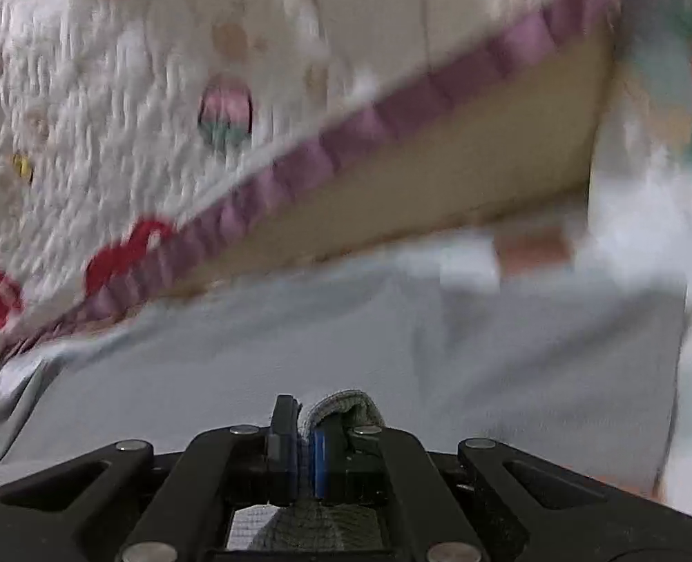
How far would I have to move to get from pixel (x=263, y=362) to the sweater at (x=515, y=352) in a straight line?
22.0 centimetres

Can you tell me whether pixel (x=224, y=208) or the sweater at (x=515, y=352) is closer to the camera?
the sweater at (x=515, y=352)

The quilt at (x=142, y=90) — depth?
47.3 centimetres

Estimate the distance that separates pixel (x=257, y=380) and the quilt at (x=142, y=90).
31.5 centimetres

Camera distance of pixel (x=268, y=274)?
57.7 centimetres

